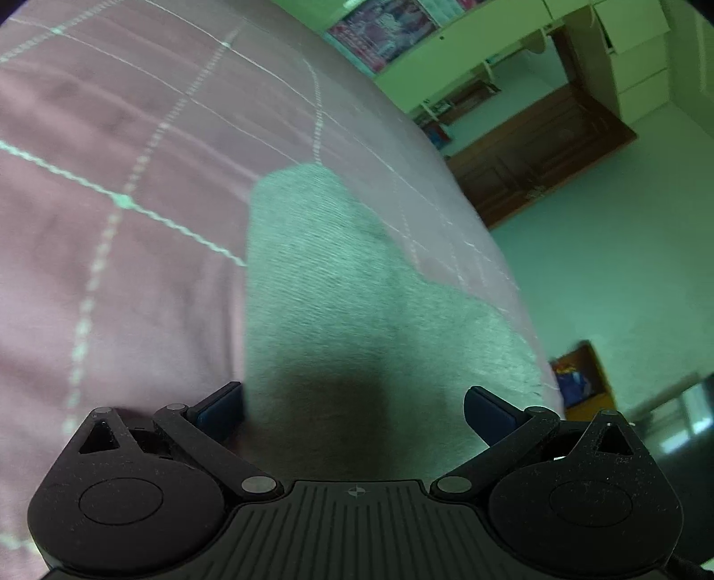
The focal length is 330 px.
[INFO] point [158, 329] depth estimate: 109 mm
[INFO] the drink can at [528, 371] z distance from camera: drink can not found
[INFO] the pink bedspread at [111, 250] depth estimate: 105 mm
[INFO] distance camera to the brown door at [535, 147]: 2309 mm
